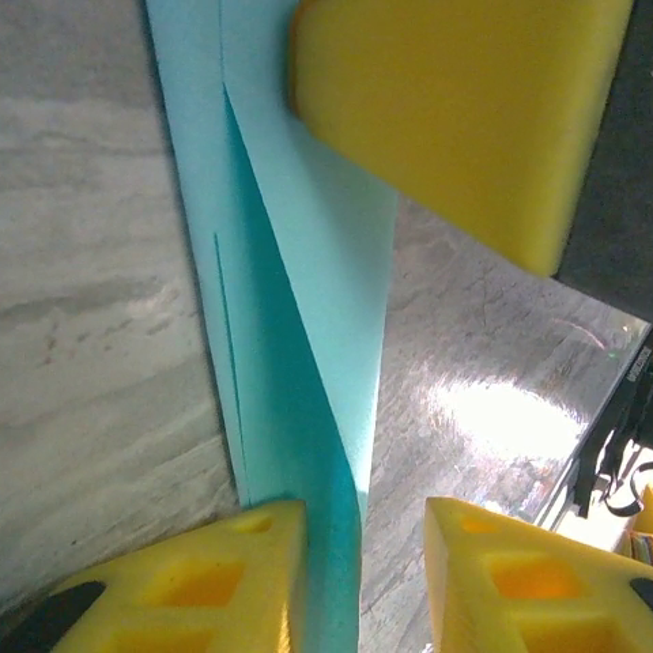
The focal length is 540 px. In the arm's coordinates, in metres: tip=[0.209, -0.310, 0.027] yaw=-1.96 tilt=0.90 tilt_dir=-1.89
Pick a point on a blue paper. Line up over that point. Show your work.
Blue paper: at (290, 225)
Spot straight below the gripper: (332, 510)
Offset right in the picture: about -0.003 m
Offset up in the picture: about 0.052 m
Picture right, in the arm's axes = (cos(yaw), sin(yaw)) = (cos(-1.96), sin(-1.96)) = (-0.379, -0.925)
Picture up, in the arm's axes = (-sin(yaw), cos(yaw)) = (0.925, -0.379)
Move = offset right * picture right + offset up * picture up = -0.003 * (-0.379, -0.925) + 0.052 * (0.925, -0.379) = (0.049, -0.017) m
Goal = tip + move = (0.209, -0.310) + (0.049, -0.017) = (0.258, -0.327) m
Length of the move = sqrt(0.049^2 + (-0.017)^2) = 0.052 m
Lined up before the move (within 0.02 m)? 0.052 >= 0.02, so no
